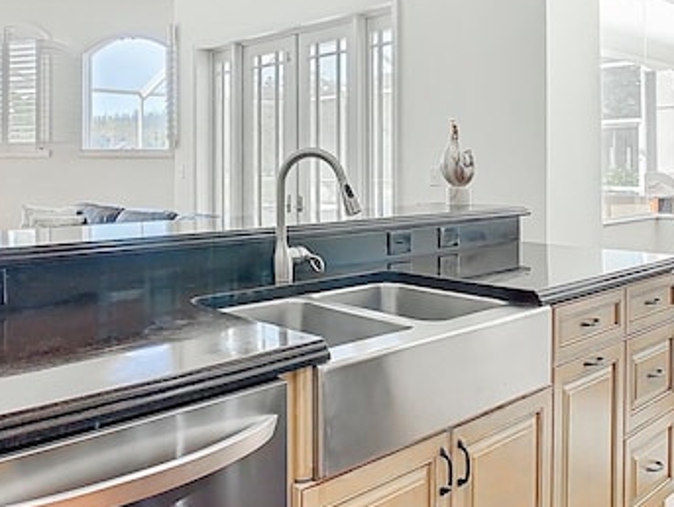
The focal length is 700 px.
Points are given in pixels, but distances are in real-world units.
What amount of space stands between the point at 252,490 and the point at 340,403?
24 centimetres

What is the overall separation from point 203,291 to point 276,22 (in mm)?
3916

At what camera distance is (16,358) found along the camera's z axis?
117 centimetres

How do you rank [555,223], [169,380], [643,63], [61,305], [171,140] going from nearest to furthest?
[169,380] < [61,305] < [555,223] < [643,63] < [171,140]

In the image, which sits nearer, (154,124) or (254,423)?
(254,423)

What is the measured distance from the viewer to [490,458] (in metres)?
1.74

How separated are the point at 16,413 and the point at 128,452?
0.59ft

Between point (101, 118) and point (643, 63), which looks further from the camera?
point (101, 118)

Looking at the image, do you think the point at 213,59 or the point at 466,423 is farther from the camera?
the point at 213,59

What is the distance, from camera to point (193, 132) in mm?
6288

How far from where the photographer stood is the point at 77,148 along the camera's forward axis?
7123 mm

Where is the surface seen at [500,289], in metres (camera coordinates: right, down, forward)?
(0.43, 0.09, 1.97)

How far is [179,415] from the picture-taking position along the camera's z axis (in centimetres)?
108

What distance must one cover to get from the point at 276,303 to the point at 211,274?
0.65 feet

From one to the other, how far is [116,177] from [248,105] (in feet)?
6.97

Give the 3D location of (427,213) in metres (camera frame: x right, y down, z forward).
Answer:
(0.34, -0.16, 2.80)

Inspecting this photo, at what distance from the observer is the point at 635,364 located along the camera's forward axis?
92.4 inches

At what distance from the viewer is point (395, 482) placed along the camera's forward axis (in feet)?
4.90

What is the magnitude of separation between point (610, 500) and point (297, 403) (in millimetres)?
1358

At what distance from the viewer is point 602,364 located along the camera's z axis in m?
2.16

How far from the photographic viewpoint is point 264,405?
48.1 inches

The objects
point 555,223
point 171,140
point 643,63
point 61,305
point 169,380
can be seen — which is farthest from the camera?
point 171,140

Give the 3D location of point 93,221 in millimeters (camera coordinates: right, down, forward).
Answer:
(-1808, -238, 4984)
